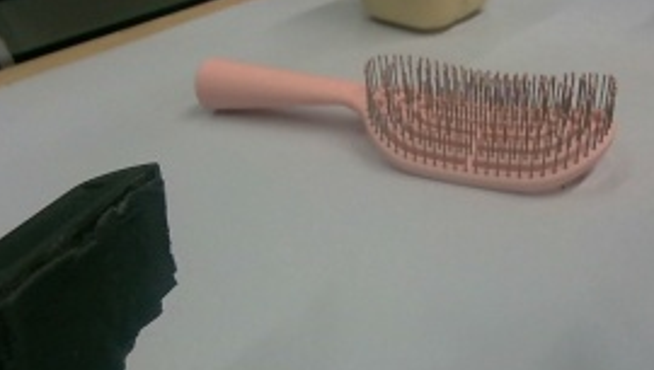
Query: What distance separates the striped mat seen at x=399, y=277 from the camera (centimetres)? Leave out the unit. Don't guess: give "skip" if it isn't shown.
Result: skip
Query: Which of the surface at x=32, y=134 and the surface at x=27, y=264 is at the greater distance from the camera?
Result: surface at x=32, y=134
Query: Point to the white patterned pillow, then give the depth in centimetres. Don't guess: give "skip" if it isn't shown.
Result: skip
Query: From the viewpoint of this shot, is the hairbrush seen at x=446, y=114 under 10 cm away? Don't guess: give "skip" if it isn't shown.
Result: Nope.
